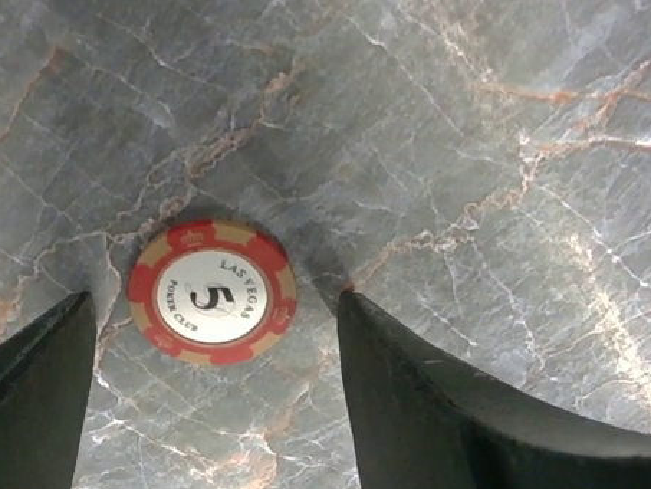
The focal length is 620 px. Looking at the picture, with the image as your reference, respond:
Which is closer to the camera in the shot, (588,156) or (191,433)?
(588,156)

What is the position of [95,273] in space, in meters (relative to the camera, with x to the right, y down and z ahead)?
(-0.054, 0.007, 0.140)

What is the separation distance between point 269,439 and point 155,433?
3.1 cm

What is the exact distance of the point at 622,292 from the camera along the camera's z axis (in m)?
0.163

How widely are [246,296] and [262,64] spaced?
0.176 feet

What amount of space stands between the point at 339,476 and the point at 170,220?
0.309 feet

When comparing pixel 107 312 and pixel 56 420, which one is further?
pixel 107 312

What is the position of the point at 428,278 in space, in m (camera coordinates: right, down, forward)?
(0.024, 0.008, 0.153)

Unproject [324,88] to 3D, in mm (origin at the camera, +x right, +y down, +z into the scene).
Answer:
(-1, -32, 127)

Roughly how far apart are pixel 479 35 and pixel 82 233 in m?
0.093

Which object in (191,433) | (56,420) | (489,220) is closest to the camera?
(56,420)

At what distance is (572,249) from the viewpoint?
0.508ft

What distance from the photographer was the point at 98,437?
0.165 meters

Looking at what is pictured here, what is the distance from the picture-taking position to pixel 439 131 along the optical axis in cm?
13.5

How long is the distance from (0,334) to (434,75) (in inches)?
4.63

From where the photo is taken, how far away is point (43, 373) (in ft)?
0.322

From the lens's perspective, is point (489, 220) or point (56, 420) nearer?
point (56, 420)

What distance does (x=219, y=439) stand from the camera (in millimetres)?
170

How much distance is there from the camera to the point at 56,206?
130mm

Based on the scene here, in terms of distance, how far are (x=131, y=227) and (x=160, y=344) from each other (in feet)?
0.103

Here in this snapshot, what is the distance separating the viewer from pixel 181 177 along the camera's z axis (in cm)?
13.2

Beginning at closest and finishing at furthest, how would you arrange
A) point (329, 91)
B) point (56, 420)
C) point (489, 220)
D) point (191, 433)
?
point (56, 420) < point (329, 91) < point (489, 220) < point (191, 433)

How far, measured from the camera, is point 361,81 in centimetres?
12.8
